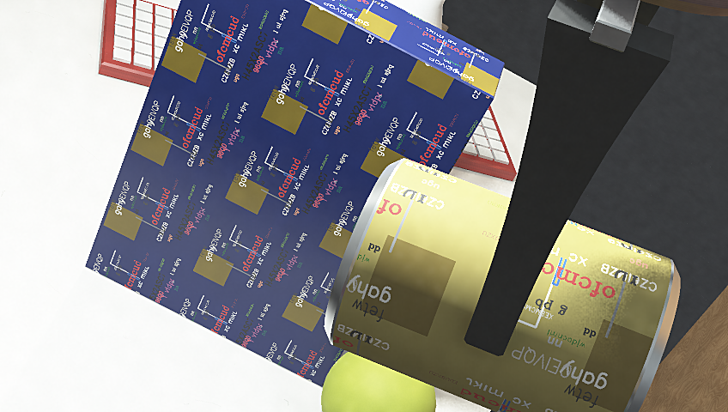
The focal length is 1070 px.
Prompt: Report the depth value at the box at column 278, row 159. Write numbers in words.
Response: sixty-nine centimetres

Prompt: Camera distance of the can at column 438, row 282? Write numbers in words.
Response: thirty-six centimetres

Prompt: Distance of the can at column 438, row 282 relative to the box at column 278, row 159? Write numbers in words.
Response: thirty-five centimetres

